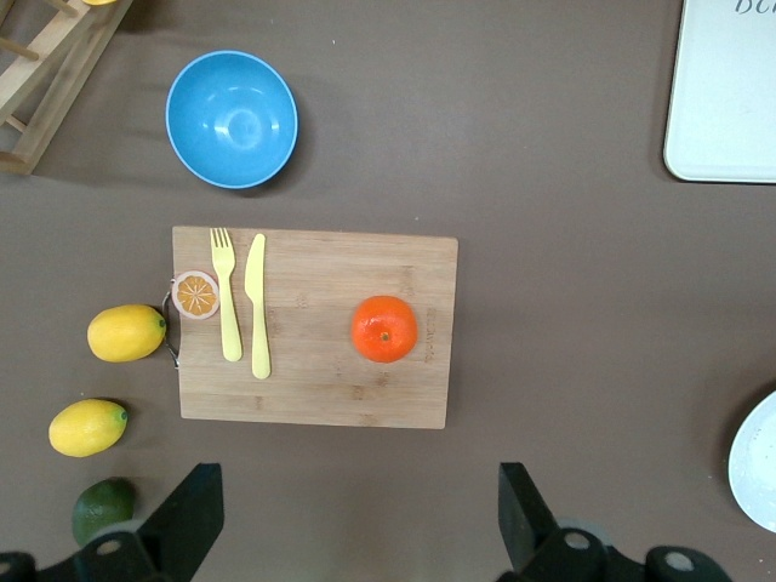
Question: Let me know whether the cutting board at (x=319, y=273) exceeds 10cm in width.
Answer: yes

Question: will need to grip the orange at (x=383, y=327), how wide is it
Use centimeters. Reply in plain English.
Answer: Side to side, the width of the orange at (x=383, y=327) is about 6.9cm.

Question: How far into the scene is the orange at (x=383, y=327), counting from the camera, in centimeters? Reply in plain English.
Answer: The orange at (x=383, y=327) sits 49.9cm from the camera.

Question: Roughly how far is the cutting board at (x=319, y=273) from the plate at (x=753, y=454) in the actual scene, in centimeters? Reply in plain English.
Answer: The cutting board at (x=319, y=273) and the plate at (x=753, y=454) sit about 60.1cm from each other.

